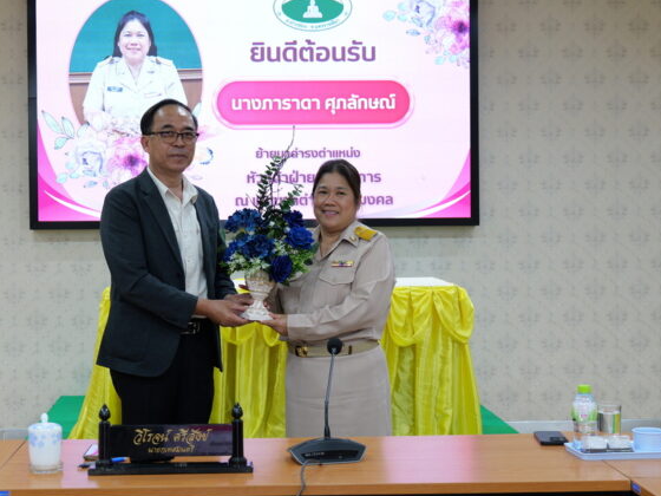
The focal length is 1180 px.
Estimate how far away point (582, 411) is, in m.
3.068
